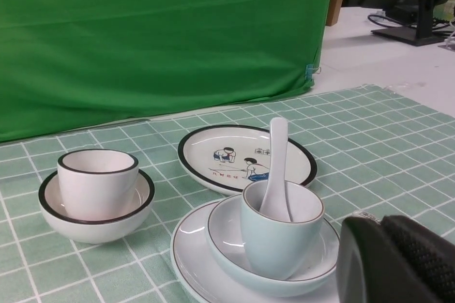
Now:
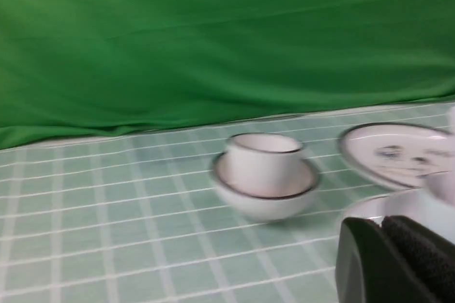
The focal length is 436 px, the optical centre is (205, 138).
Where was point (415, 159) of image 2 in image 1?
[245, 160]
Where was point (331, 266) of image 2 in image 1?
[163, 283]
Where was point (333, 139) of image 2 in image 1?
[173, 144]
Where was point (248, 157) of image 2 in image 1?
[78, 179]
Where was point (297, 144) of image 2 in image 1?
[131, 161]
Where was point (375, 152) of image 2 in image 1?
[211, 156]
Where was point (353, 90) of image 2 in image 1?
[194, 92]
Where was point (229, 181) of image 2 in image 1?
[58, 206]
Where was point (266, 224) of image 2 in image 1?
[101, 245]
